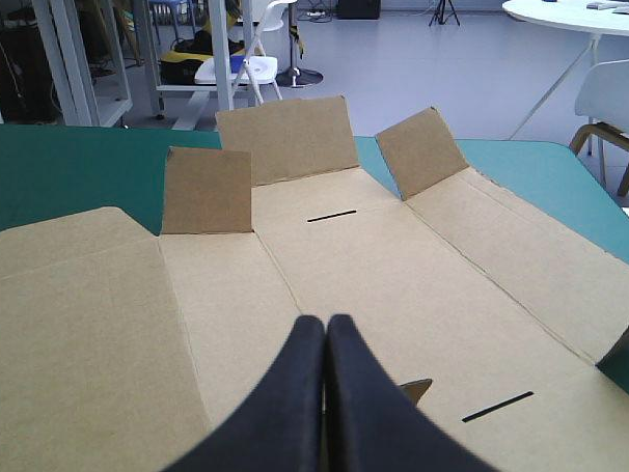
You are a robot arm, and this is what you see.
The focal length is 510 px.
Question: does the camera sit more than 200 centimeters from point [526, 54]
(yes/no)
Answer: Yes.

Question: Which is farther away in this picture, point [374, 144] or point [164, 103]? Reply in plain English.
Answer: Point [164, 103] is more distant.

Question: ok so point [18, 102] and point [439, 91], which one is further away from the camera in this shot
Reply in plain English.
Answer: The more distant is point [439, 91].

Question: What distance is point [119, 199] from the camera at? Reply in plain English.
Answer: Looks like 60 centimeters.

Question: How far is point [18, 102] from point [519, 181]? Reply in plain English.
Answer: Looks like 225 centimeters.

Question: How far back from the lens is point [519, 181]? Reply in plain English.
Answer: The camera is 68 centimeters from point [519, 181].

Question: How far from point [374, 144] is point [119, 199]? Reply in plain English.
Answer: Approximately 37 centimeters.

